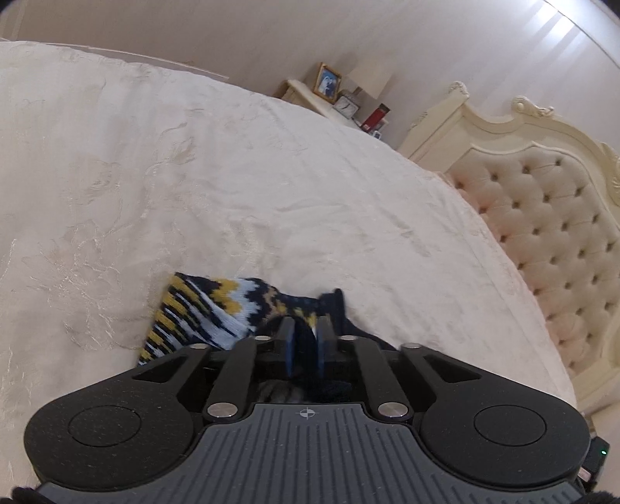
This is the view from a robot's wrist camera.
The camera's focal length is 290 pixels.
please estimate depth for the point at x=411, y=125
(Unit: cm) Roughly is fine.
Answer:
122 centimeters
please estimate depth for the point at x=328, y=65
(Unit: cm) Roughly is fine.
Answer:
119 centimeters
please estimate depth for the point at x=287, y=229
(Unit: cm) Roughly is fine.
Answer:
28 centimeters
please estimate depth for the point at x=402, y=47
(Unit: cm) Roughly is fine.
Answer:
117 centimeters
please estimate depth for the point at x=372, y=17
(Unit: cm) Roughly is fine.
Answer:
101 centimeters
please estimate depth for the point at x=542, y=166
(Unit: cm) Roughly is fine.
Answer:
88 centimeters
